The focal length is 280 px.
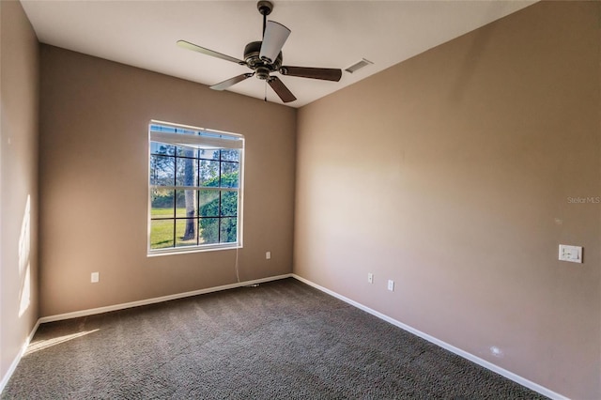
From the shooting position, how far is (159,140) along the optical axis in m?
3.47

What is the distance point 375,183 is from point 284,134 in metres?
1.92

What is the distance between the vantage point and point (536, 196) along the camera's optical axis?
208 cm

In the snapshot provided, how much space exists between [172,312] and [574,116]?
4.11m

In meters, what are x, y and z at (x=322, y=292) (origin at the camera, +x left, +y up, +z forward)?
(-0.32, -1.35, 4.03)

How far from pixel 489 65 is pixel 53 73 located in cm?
422

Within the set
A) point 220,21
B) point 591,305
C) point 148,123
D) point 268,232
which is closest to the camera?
point 591,305

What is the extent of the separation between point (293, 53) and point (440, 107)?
1.60 meters

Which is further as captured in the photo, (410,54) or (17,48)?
(410,54)

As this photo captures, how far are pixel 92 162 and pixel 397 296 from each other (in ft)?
12.2

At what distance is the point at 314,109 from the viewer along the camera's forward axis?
4320mm

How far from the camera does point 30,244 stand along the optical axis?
8.43ft

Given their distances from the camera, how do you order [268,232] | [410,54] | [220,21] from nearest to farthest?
[220,21], [410,54], [268,232]

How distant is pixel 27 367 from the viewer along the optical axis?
215 centimetres

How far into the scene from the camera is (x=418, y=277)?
2.86 metres

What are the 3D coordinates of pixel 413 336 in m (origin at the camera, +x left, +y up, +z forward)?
(-1.15, -1.39, 2.80)

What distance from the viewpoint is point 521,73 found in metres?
2.15

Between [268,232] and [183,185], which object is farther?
[268,232]

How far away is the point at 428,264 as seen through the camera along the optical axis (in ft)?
9.09

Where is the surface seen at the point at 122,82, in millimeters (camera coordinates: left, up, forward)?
(2081, 1378, 3217)

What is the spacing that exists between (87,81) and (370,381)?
4052 mm

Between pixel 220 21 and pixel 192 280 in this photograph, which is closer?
pixel 220 21

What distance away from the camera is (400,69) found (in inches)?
119
